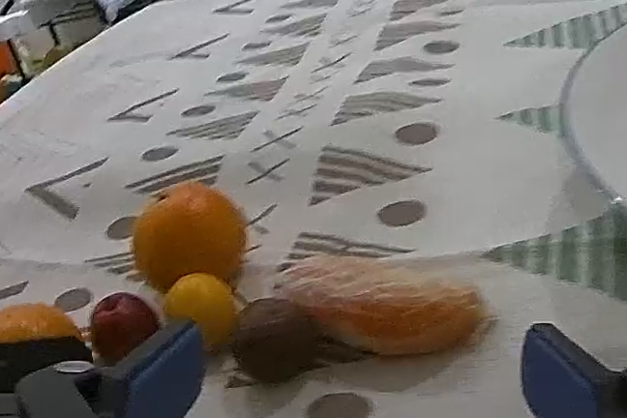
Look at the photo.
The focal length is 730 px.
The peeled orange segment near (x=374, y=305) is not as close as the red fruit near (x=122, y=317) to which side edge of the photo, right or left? Left.
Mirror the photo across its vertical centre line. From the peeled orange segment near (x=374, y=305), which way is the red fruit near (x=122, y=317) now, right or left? Right.
